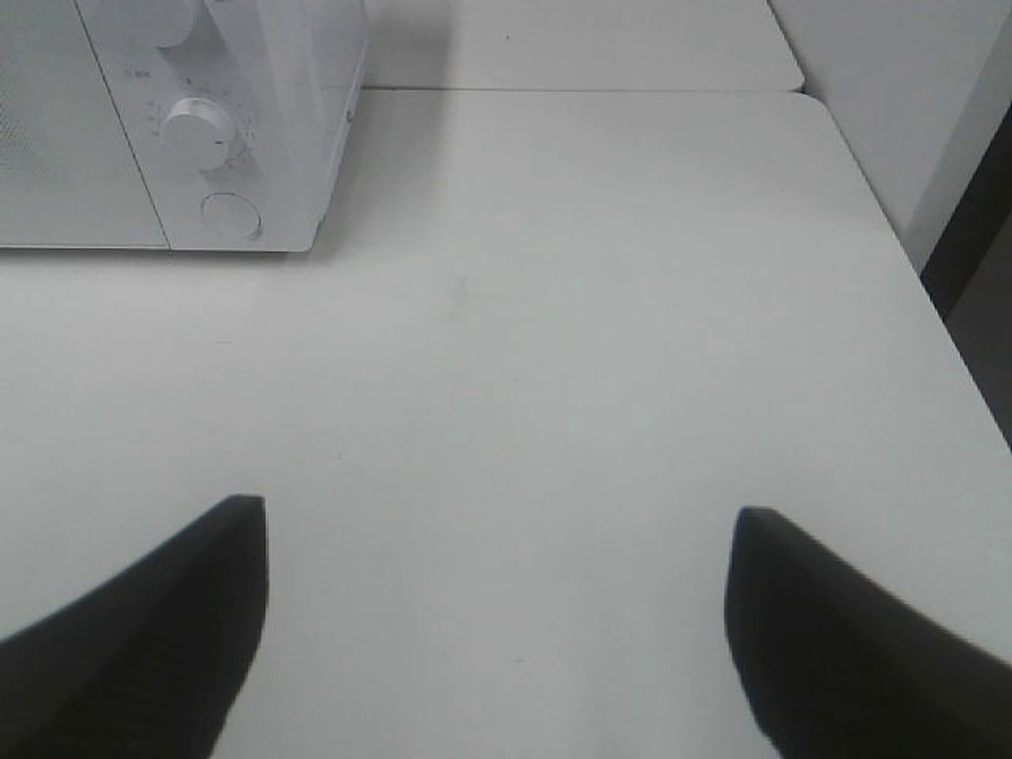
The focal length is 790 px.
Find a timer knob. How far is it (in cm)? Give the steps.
Pixel: (198, 127)
Edges: (185, 161), (214, 103)
Apparent size = sqrt((214 - 185)^2 + (161 - 103)^2) = 65 px
Physical size ≈ 3.7 cm
Distance = focal length * physical size / apparent size = 790 * 3.7 / 65 = 45.0 cm
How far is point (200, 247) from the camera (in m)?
0.53
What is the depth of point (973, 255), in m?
0.58
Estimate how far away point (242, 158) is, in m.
0.47
